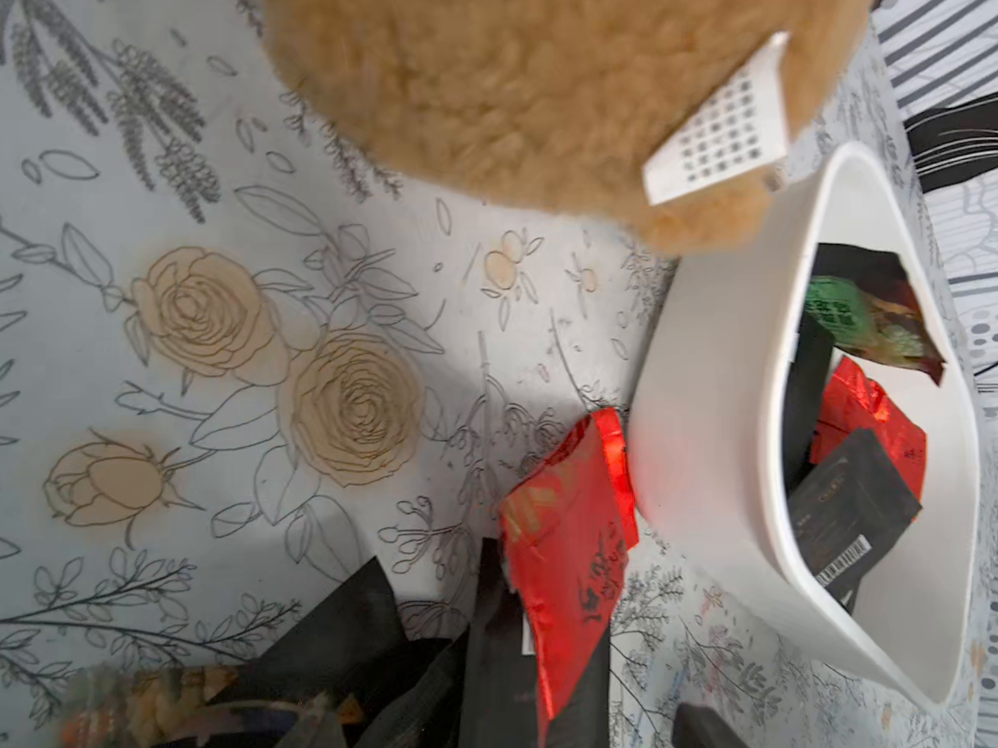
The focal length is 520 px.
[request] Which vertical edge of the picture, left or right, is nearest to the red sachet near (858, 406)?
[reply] right
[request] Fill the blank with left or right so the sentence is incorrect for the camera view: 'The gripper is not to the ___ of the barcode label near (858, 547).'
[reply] left
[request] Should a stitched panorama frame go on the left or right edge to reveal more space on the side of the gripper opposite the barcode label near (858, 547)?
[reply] left
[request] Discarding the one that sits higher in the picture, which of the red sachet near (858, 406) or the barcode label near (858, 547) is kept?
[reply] the barcode label
